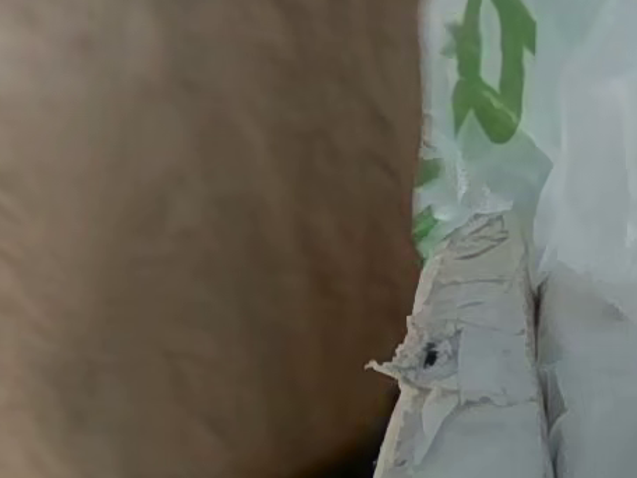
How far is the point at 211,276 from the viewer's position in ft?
2.213

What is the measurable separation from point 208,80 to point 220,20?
0.133 ft

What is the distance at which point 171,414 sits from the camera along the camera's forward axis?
2.449 ft

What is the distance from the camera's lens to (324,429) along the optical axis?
70.7 centimetres

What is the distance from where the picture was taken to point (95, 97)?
2.102 feet

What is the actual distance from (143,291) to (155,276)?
0.063ft

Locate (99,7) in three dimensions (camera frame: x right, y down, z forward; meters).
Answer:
(-0.137, -0.147, 0.613)

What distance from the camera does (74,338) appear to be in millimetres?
738

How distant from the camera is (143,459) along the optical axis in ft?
2.556

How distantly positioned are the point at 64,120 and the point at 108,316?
15.6 cm

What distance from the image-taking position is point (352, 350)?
26.06 inches

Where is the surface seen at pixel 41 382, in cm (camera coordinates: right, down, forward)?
(-22.3, 11.9, 76.9)

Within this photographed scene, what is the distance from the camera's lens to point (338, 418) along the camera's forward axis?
0.697m

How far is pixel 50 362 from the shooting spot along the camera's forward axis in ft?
2.482

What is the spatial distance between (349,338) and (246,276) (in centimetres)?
8.8

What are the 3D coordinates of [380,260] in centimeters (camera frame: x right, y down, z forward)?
(4.5, 1.6, 62.6)

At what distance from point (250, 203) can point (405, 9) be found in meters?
0.175
